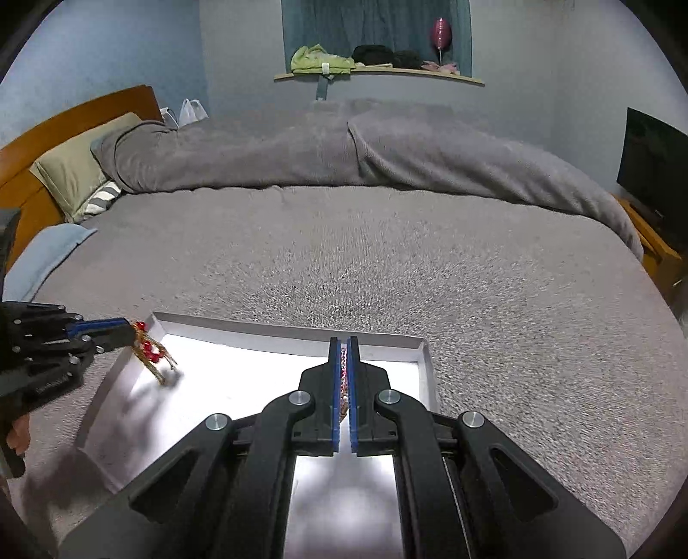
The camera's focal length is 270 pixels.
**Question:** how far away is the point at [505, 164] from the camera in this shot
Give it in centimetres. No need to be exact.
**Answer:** 44 cm.

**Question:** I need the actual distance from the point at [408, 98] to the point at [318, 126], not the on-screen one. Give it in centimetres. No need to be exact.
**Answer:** 151 cm.

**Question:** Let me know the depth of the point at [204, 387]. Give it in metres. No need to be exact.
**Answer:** 0.21 m.

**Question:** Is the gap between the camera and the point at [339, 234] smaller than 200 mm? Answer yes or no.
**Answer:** No.

